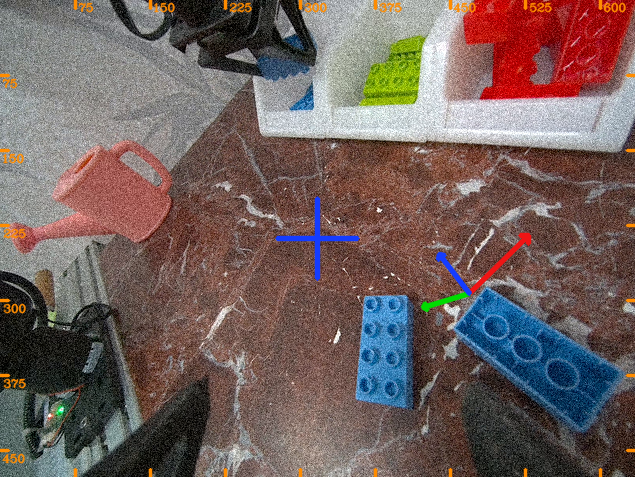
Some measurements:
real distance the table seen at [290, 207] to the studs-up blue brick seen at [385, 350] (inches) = 8
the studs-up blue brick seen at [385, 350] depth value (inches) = 7
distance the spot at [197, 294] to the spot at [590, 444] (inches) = 14
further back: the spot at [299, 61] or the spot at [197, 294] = spot at [197, 294]
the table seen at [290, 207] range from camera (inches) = 13
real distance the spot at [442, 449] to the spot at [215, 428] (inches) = 7
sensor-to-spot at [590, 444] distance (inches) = 5
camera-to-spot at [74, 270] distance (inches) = 22
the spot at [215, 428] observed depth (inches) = 9
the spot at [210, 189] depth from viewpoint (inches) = 17
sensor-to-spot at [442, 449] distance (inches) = 6
